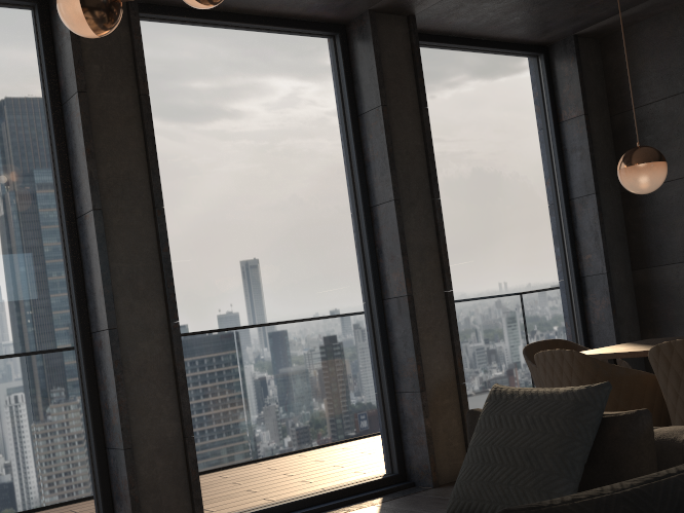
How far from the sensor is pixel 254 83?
5.57 metres

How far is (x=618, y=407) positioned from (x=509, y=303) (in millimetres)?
2746

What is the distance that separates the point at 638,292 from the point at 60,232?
4.31 metres

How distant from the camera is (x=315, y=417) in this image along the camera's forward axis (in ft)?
17.9

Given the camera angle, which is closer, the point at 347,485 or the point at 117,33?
the point at 117,33

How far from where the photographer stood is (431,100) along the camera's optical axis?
6362 millimetres

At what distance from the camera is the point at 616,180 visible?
6.96 m

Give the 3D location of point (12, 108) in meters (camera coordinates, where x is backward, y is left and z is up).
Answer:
(-4.73, 1.68, 0.75)

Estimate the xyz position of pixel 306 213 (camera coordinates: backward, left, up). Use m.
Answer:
(-5.65, 0.22, 0.26)

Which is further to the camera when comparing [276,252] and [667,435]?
[276,252]

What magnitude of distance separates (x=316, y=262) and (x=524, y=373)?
1893mm

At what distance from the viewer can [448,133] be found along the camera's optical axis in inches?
252

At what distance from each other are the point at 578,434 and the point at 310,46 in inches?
149

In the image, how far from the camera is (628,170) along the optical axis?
14.5ft

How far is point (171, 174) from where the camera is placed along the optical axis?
5172 millimetres

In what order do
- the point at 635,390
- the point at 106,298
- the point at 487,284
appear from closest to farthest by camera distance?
the point at 635,390
the point at 106,298
the point at 487,284

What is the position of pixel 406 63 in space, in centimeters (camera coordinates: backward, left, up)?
(-592, -42, 124)

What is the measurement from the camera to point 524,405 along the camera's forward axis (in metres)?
2.89

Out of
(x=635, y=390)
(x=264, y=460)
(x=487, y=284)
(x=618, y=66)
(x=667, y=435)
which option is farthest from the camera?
(x=618, y=66)

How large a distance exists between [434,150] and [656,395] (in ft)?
9.57

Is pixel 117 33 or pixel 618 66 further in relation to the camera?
pixel 618 66

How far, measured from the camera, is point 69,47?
15.3 ft

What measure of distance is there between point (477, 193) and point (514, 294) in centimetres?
78
